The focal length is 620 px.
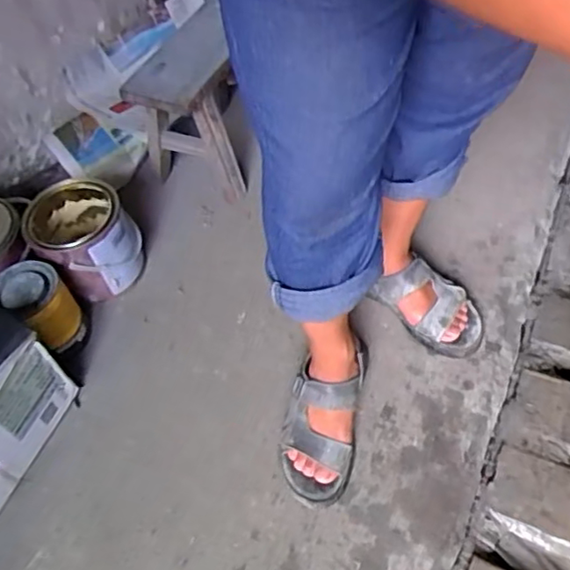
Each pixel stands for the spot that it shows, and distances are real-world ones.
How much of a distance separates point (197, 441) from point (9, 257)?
422mm

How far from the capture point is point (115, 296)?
1.087m

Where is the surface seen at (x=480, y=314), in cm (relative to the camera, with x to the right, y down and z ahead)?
(30.9, 4.7, 97.6)

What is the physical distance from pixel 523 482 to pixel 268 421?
373mm

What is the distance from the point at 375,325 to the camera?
1003 millimetres

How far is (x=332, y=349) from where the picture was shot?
0.829 m

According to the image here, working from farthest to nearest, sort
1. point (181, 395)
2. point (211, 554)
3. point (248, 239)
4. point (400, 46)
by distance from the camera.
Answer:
point (248, 239), point (181, 395), point (211, 554), point (400, 46)

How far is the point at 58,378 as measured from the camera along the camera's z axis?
921 mm

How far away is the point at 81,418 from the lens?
96.6cm

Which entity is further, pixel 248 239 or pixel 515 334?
pixel 248 239

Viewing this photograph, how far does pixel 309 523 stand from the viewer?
84.1cm

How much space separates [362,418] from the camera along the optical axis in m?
0.910

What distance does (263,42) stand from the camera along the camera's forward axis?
475 millimetres

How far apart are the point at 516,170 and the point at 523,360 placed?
1.339ft

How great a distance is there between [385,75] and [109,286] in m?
0.701

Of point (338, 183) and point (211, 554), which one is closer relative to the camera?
point (338, 183)

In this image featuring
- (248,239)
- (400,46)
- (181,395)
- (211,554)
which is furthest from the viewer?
(248,239)

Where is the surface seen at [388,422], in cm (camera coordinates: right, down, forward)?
(15.2, 20.2, 91.0)

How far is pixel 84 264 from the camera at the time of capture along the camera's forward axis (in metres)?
1.012

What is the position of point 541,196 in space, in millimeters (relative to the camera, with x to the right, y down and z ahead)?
(481, -166, 1152)

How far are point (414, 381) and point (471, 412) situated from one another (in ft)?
0.303

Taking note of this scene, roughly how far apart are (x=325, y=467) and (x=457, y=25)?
0.565m
